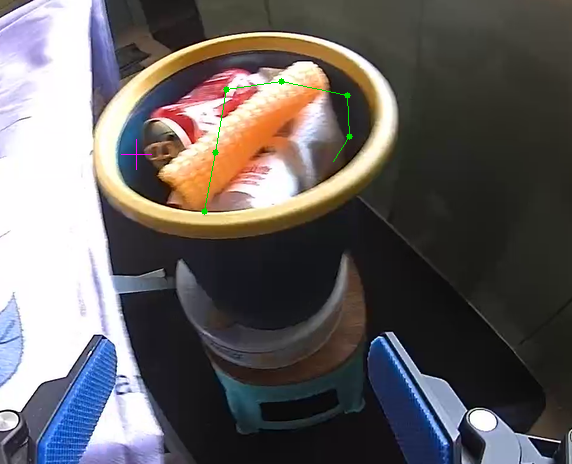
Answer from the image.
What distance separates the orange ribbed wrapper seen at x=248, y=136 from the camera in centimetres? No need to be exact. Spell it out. Twenty-eight centimetres
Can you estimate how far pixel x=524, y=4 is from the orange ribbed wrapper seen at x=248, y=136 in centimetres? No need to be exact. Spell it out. Thirty-seven centimetres
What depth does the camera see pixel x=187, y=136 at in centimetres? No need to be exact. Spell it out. Twenty-nine centimetres
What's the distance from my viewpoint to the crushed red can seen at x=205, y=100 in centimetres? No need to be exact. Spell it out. Thirty-two centimetres
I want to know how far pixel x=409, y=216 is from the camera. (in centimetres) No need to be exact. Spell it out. Eighty-three centimetres
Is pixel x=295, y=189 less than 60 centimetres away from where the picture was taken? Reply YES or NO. YES
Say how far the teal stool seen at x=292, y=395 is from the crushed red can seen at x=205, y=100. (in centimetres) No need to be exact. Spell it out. Forty-three centimetres
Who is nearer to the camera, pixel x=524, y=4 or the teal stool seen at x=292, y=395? Pixel x=524, y=4
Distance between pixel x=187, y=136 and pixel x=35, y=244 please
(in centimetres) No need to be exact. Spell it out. Fifteen centimetres
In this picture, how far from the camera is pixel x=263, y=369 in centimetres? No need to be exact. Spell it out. Fifty-one centimetres
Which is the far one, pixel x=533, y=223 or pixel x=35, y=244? Pixel x=533, y=223
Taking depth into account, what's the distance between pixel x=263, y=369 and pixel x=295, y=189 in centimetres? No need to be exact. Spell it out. Thirty centimetres
